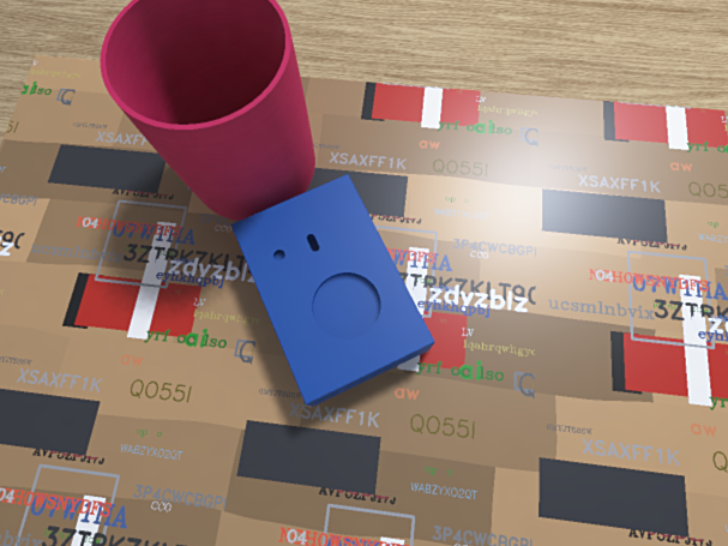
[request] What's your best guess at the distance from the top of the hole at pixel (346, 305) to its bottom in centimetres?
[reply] About 0.4 cm
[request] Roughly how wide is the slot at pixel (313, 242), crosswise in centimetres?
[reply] About 0.5 cm
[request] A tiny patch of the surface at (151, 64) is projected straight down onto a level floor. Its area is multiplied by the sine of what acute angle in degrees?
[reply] About 1 deg
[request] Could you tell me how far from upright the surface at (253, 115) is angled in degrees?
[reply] About 1 deg
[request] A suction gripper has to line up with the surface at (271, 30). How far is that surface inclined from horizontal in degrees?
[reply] About 90 deg
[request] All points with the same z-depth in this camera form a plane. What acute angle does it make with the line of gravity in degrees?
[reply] About 73 deg
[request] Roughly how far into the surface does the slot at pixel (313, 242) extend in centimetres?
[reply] About 0.9 cm
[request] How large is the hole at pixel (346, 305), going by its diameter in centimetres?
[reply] About 4.0 cm
